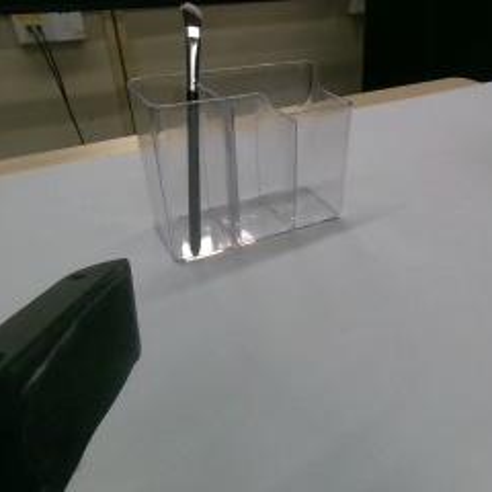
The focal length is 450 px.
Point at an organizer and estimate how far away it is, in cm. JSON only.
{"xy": [271, 119], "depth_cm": 26.0}
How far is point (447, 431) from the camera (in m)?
0.193
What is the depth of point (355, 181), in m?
0.386
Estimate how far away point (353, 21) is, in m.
1.844
